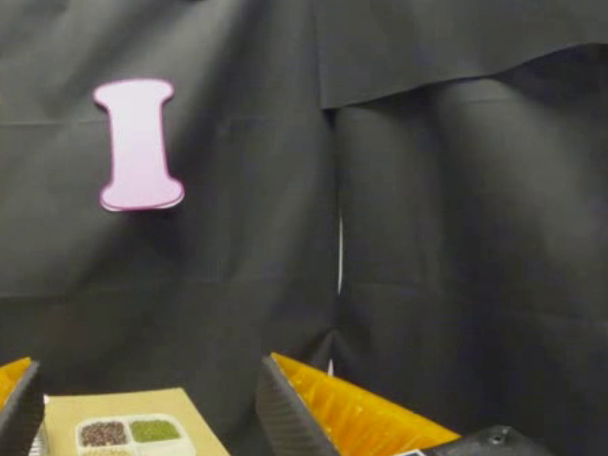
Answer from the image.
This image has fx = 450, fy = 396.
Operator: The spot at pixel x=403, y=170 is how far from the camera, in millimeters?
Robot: 895 mm.
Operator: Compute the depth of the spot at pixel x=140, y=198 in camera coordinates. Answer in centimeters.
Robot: 82.2 cm.
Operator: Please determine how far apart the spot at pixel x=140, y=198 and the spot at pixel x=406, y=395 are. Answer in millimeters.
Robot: 747 mm.
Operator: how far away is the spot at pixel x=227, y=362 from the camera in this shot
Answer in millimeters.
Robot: 948 mm.
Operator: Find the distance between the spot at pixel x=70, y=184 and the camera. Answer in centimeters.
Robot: 74.9 cm.
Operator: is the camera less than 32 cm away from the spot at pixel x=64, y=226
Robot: No.
